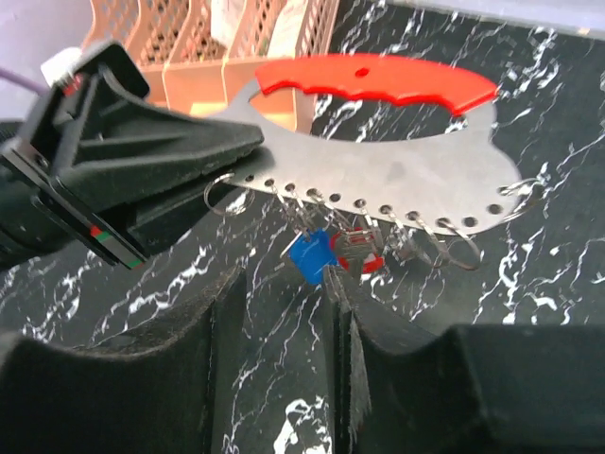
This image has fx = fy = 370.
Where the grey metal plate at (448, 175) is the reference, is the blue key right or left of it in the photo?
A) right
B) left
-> B
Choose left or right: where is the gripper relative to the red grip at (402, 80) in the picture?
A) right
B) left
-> B
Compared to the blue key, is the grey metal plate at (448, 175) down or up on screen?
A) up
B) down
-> A
